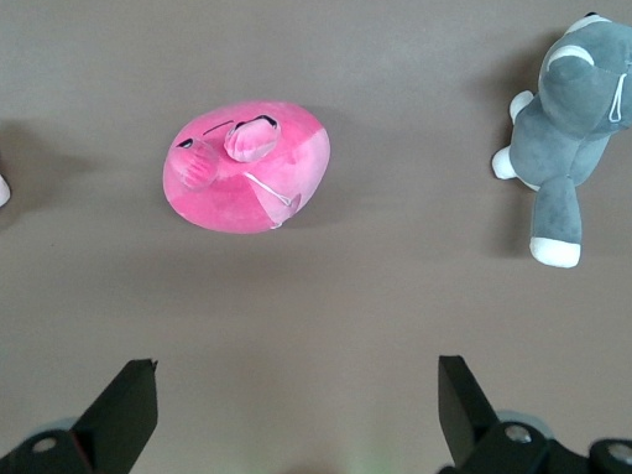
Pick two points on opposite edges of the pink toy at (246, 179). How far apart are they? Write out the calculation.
True size ≈ 14.0 cm
Endpoints: (246, 103), (246, 233)
Size in the image = 233 - 103 = 130 px
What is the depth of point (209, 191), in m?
0.48
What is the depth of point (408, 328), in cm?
65.3
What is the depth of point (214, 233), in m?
0.63
